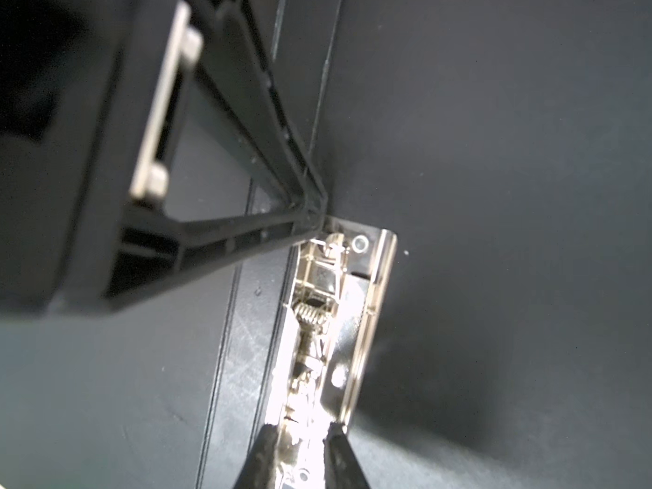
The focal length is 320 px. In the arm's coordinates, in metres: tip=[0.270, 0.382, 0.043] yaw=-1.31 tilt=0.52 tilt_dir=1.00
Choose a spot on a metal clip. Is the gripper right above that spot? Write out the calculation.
Metal clip: pixel (334, 325)
Spot straight below the gripper: (323, 386)
Error right in the picture: about 0.004 m
Error up in the picture: about 0.023 m
Picture right, in the arm's axes = (cos(yaw), sin(yaw)) = (cos(-1.31), sin(-1.31)) = (0.258, -0.966)
Picture up, in the arm's axes = (-sin(yaw), cos(yaw)) = (0.966, 0.258)
Move = error right * picture right + error up * picture up = 0.004 * (0.258, -0.966) + 0.023 * (0.966, 0.258) = (0.023, 0.002) m
Target = tip + move = (0.270, 0.382) + (0.023, 0.002) = (0.293, 0.384) m
Length of the move = sqrt(0.023^2 + 0.002^2) = 0.023 m
Lined up (within 0.02 m)? 0.023 >= 0.02, so no
